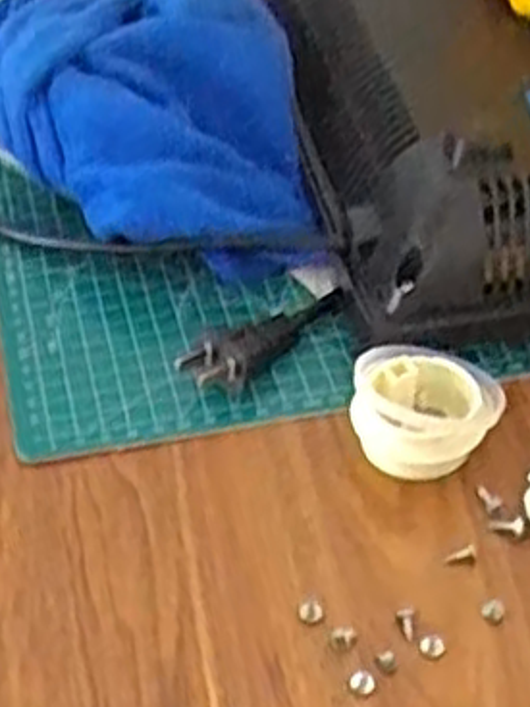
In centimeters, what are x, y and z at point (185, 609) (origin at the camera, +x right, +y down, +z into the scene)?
(-2.6, 8.4, 38.2)

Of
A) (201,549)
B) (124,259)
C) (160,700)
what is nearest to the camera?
(160,700)

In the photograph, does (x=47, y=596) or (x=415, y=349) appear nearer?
(x=47, y=596)

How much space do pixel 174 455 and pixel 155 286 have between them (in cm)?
8.8

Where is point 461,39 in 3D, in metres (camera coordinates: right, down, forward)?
(0.080, -0.128, 0.527)

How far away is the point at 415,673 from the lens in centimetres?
37.1

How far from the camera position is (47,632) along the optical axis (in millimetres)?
374

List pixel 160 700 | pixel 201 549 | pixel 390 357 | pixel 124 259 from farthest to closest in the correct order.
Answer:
pixel 124 259 → pixel 390 357 → pixel 201 549 → pixel 160 700

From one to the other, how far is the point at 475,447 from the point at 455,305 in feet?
0.196

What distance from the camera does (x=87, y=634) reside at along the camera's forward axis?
373mm

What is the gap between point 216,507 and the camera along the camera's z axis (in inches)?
16.47

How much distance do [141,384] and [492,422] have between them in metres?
0.132

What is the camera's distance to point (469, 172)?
0.462 meters

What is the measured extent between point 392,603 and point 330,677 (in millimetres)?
35

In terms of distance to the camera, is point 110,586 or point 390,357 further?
point 390,357

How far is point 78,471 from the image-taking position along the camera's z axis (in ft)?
1.417

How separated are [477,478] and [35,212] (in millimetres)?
245

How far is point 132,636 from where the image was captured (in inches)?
14.73

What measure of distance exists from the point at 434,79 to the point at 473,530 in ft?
0.642

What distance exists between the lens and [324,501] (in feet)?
1.379

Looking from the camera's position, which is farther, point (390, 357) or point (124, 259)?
point (124, 259)

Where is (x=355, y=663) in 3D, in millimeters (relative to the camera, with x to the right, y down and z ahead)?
(29, 98, 373)

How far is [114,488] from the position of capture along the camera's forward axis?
0.426 meters
